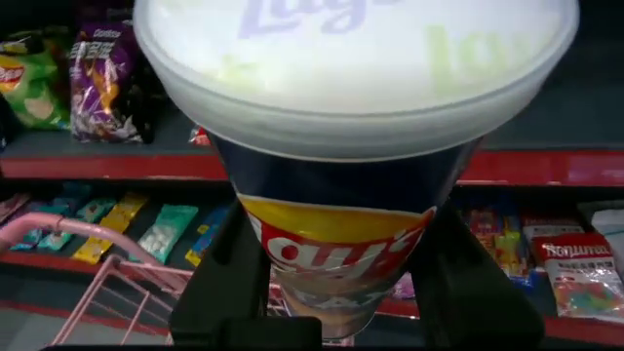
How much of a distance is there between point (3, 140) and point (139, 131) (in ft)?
1.097

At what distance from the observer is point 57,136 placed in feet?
2.212

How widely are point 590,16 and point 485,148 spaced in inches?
14.95

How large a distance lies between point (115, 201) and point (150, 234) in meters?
0.229

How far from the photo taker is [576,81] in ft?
1.503

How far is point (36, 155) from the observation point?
0.634m

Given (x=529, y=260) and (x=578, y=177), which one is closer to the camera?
(x=578, y=177)

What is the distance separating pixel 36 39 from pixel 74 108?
20.3 cm

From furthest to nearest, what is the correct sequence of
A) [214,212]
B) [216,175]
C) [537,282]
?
[214,212]
[537,282]
[216,175]

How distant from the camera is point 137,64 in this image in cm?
61.6

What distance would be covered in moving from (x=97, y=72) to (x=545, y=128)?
2.435ft

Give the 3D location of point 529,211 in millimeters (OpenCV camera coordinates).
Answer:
(533, 68, 776)

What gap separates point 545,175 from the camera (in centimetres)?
37.1

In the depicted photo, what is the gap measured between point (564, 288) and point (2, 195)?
1.848 m

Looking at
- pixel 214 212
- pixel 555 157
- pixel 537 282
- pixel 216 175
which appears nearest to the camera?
pixel 555 157

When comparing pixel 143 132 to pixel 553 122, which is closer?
pixel 553 122

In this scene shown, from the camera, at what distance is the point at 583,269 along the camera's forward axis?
63.2 centimetres

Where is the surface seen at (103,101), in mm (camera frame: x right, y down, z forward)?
(-397, -155, 595)

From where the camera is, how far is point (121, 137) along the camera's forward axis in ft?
1.996

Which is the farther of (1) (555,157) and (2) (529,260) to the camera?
(2) (529,260)

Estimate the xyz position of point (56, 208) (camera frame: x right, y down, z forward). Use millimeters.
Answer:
(-941, 90, 1149)

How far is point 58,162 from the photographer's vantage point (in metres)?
0.611

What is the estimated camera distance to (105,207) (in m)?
1.113
